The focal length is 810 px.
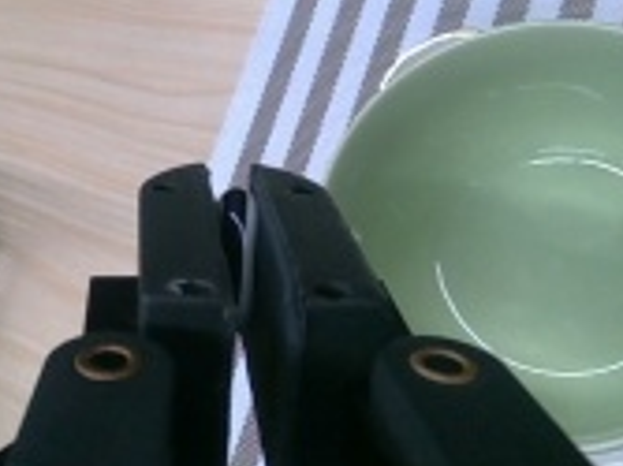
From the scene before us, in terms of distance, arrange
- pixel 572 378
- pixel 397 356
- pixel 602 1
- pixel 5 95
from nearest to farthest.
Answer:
pixel 397 356 → pixel 572 378 → pixel 602 1 → pixel 5 95

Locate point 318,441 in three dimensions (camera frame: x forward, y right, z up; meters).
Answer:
(0.082, 0.000, -0.020)

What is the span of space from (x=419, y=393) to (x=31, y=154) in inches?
15.27

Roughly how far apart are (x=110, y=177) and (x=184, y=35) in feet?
0.263

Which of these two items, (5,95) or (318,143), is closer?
(318,143)

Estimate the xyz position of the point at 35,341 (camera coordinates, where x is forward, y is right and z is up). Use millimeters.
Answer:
(385, -134, -54)

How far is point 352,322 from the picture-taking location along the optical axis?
7.9cm

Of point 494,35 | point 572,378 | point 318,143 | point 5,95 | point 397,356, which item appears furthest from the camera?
point 5,95

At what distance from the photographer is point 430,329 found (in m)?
0.282

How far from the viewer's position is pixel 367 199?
0.892ft

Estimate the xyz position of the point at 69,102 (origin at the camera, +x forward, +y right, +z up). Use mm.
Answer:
(419, -130, 70)

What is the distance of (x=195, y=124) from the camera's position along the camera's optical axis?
0.379 m

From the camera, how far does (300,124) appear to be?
356 mm

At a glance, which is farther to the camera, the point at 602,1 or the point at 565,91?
the point at 602,1

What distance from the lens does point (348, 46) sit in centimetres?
35.6

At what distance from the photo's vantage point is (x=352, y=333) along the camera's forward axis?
0.079m

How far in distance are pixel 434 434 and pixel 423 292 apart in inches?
8.80

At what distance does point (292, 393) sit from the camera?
80 millimetres

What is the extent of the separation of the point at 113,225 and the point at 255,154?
8.0 centimetres

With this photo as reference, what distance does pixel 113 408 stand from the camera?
64mm

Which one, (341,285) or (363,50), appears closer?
(341,285)

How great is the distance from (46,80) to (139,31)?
6.4cm
